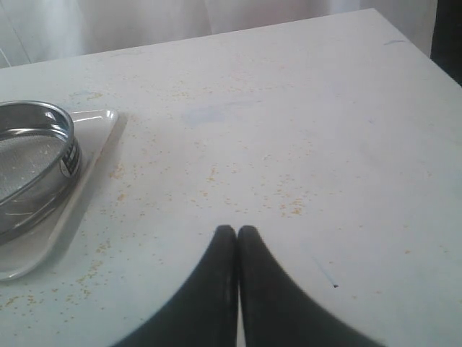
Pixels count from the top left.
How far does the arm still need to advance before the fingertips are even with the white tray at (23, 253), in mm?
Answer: 176 millimetres
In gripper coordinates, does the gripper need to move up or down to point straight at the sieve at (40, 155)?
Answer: down
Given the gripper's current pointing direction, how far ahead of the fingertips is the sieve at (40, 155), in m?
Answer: 0.307 metres
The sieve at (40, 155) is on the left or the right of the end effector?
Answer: left
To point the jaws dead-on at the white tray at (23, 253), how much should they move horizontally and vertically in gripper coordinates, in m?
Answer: left by 0.186 metres, down by 0.119 metres
